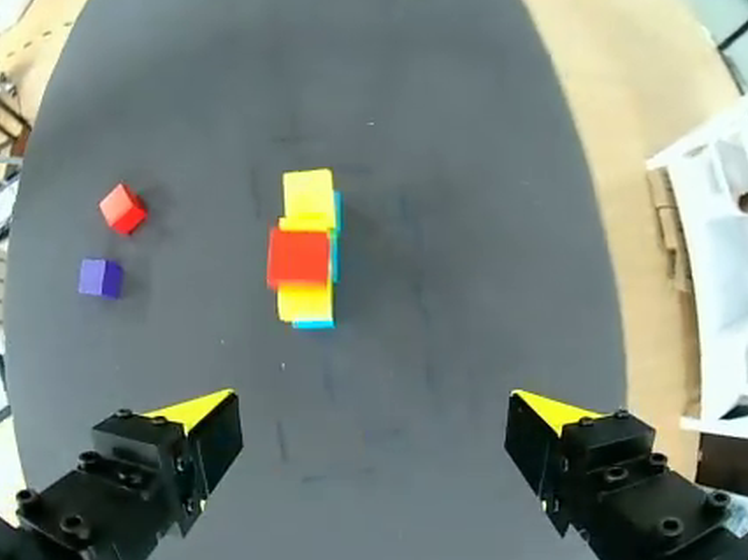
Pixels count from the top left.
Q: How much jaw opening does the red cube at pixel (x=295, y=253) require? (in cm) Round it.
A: 3 cm
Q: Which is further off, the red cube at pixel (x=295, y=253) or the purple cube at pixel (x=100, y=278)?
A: the purple cube
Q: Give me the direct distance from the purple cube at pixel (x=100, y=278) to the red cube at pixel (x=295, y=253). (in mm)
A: 208 mm
